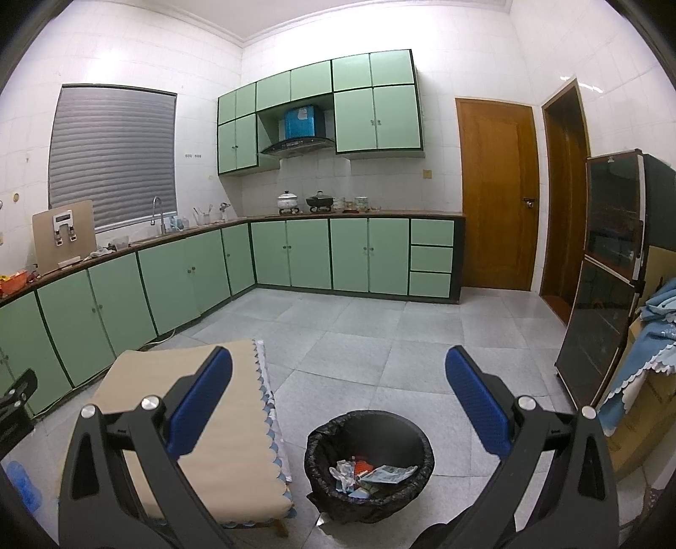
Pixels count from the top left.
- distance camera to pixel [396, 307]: 7 ft
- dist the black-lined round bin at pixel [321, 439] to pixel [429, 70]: 10 ft
